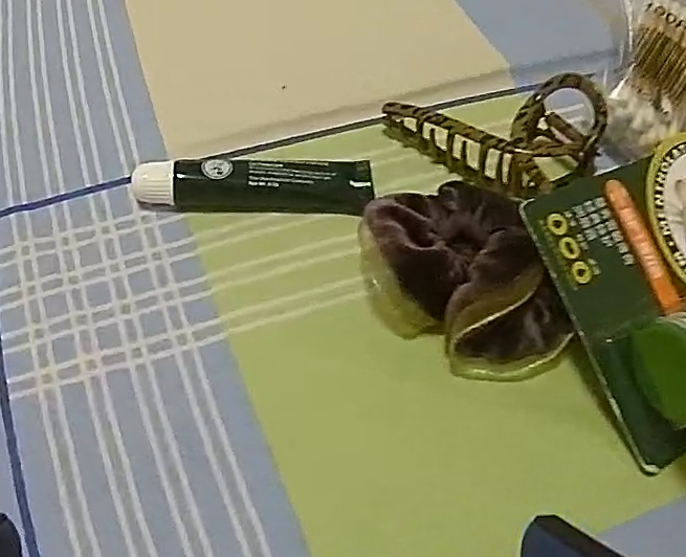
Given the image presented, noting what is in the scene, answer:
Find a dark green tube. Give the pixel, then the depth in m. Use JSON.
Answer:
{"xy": [256, 184], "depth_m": 0.259}

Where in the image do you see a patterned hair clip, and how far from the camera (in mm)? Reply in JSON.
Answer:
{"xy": [455, 142], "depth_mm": 286}

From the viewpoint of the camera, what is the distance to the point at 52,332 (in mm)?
234

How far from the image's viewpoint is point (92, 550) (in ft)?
0.636

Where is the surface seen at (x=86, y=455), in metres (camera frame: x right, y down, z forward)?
(-0.073, 0.050, 0.210)

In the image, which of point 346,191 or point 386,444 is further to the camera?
point 346,191

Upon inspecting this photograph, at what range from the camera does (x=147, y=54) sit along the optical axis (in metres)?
0.310

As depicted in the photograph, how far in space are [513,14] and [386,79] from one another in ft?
0.260

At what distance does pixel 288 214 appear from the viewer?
0.869 ft

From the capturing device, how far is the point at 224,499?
205 millimetres

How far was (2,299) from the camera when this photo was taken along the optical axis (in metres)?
0.239

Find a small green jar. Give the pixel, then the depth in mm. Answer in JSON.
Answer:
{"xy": [680, 373], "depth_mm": 199}

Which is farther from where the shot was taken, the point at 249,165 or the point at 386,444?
the point at 249,165

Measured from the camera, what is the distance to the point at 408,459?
21.4cm

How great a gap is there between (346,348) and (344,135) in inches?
3.58

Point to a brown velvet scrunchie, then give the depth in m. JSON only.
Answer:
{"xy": [444, 273], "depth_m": 0.225}

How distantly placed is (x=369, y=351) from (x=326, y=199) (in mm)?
58

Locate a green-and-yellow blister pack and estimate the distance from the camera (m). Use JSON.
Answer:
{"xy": [601, 252], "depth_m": 0.229}

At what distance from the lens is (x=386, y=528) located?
20.2 cm

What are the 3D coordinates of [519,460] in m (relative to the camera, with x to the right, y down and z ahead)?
(0.051, 0.051, 0.215)

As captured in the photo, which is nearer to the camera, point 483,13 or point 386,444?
point 386,444

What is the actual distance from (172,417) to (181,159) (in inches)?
4.02
